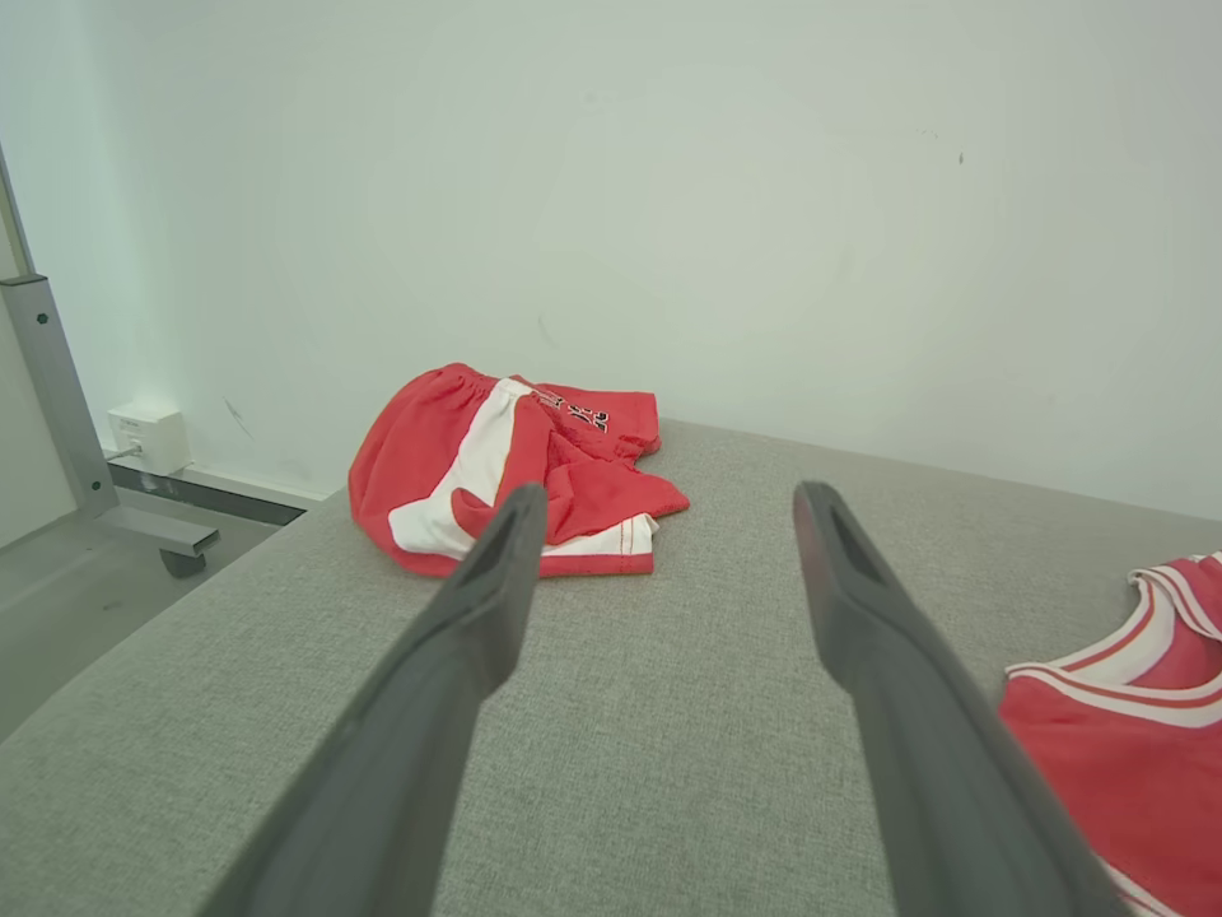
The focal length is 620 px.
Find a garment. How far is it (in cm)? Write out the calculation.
Position in the image: (477, 434)
Endpoints: (352, 468), (639, 472)
Size in the image = sqrt((639 - 352)**2 + (472 - 468)**2) = 287 px
Physical size ~ 17.9 cm
Distance = focal length * physical size / size in the image = 620 * 17.9 / 287 = 38.7 cm
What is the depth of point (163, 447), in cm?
86.8
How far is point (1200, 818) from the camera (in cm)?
22.3
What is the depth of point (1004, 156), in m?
0.55
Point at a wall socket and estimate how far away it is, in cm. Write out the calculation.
Position in the image: (149, 428)
Endpoints: (143, 404), (157, 474)
Size in the image = sqrt((157 - 143)**2 + (474 - 404)**2) = 71 px
Physical size ~ 10.3 cm
Distance = focal length * physical size / size in the image = 620 * 10.3 / 71 = 89.9 cm
